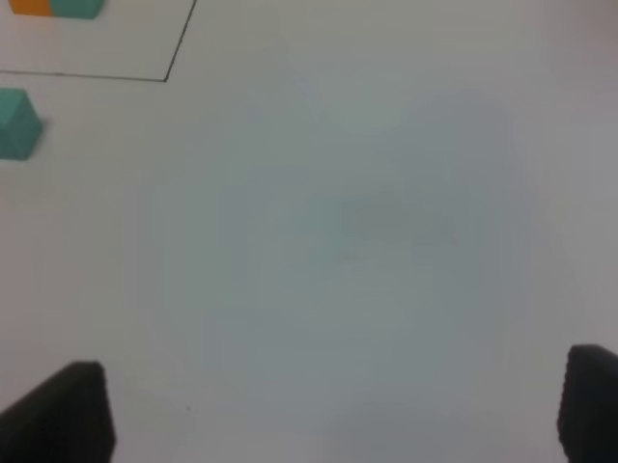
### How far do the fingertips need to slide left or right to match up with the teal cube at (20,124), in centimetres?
Left: 21.7 cm.

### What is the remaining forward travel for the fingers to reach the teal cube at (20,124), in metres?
0.367 m.

